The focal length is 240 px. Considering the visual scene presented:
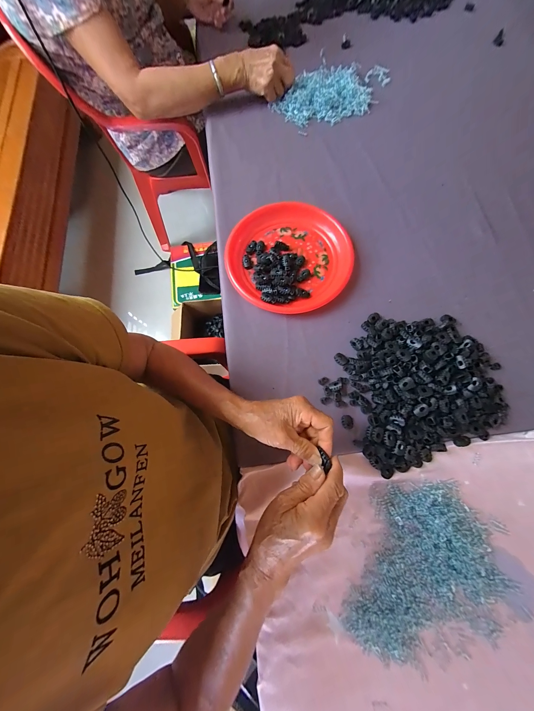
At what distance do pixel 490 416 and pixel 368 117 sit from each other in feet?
2.22

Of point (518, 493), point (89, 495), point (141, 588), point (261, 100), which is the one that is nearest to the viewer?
point (89, 495)

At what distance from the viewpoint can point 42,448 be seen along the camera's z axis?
0.507 feet

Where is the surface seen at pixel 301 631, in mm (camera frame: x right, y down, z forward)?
(47, 369, 327)

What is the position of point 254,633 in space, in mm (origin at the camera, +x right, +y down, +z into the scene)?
(-13, 285, 251)

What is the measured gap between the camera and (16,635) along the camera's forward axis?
125 millimetres

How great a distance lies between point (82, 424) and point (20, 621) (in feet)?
0.34

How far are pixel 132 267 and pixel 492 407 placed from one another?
1.33 metres

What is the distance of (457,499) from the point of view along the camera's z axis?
36.0cm

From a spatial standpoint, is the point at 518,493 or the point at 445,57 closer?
the point at 518,493

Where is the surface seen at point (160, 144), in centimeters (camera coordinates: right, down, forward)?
(-31.4, -62.6, 72.5)

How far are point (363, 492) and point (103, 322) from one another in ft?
1.38

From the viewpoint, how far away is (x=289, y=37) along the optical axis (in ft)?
2.04

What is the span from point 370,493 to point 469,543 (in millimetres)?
132

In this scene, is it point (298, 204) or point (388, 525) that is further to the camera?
point (298, 204)

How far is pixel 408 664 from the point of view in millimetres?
320

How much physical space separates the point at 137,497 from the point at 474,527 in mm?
446

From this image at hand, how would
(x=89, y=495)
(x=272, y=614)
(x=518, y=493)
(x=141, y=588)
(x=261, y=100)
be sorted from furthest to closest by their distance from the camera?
1. (x=261, y=100)
2. (x=518, y=493)
3. (x=272, y=614)
4. (x=141, y=588)
5. (x=89, y=495)

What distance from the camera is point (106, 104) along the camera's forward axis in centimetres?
64.6

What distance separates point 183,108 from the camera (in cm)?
56.4

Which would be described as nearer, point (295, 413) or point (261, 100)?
point (295, 413)

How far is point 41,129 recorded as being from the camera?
2.653 ft

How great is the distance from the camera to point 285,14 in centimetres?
65.5
